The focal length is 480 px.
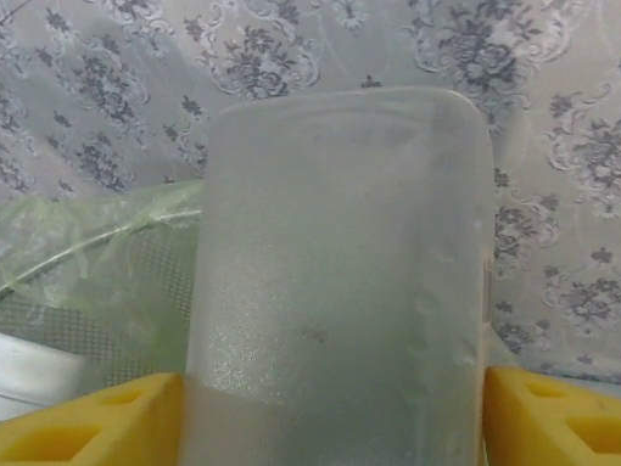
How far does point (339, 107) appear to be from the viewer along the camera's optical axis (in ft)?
0.308

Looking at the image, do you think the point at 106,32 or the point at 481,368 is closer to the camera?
the point at 481,368

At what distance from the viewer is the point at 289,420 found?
8.7cm

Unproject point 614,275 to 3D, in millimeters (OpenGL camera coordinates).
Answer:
(189, -27, -288)

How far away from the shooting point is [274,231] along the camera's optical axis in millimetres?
95

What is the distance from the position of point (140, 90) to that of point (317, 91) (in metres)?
0.116

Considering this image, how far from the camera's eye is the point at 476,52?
207mm

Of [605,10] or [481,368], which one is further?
[605,10]

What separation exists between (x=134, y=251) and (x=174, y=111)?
0.392ft

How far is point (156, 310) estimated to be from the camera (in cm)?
23.7

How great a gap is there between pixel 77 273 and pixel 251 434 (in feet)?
0.521

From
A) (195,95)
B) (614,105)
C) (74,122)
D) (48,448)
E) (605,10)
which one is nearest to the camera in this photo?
(48,448)

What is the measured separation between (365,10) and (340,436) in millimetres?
185

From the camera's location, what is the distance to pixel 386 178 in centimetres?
8.9

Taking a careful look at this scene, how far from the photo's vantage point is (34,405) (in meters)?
0.133

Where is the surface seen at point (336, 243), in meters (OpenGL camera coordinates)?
(0.005, -0.002, -0.091)

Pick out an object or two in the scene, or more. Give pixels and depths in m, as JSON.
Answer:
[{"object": "frosted plastic bottle", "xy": [339, 264], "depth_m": 0.090}, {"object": "white cap", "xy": [10, 374], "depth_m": 0.134}]

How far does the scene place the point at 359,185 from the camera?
91mm
